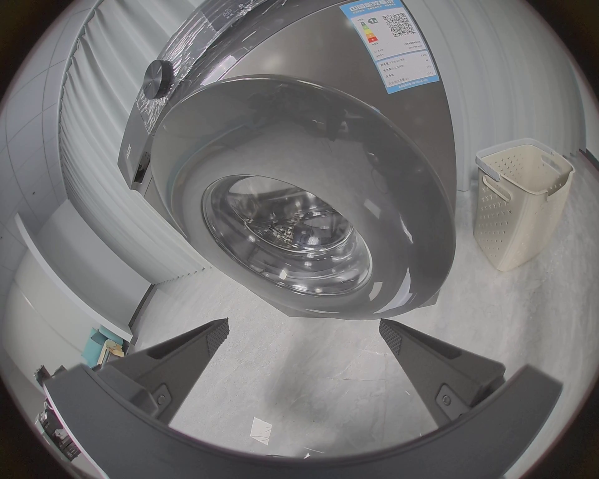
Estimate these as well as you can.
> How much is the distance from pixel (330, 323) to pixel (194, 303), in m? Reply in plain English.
~1.362 metres
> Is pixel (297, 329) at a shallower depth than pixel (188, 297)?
Yes.
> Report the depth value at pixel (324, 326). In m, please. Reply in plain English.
Estimated at 0.607 metres.
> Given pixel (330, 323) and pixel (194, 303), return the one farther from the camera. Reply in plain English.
Looks like pixel (194, 303).
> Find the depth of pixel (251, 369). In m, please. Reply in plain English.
I'd estimate 0.609 metres.
